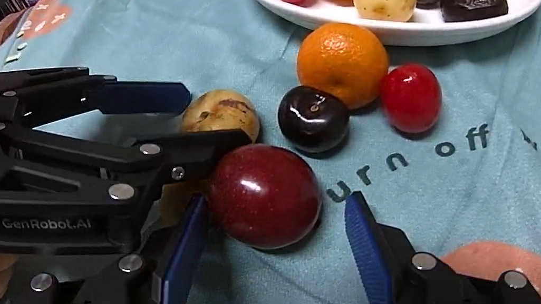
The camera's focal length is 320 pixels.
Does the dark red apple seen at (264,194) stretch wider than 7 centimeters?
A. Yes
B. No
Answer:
B.
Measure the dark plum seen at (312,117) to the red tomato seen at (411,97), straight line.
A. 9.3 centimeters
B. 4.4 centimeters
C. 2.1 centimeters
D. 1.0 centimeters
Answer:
B.
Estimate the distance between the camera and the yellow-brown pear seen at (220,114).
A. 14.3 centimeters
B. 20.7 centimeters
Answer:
A.
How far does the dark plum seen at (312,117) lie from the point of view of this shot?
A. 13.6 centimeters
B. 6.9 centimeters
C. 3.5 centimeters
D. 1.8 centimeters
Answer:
A.
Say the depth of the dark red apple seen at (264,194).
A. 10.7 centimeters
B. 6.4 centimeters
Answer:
A.
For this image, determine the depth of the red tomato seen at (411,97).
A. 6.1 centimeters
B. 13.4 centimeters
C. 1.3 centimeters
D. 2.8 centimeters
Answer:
B.
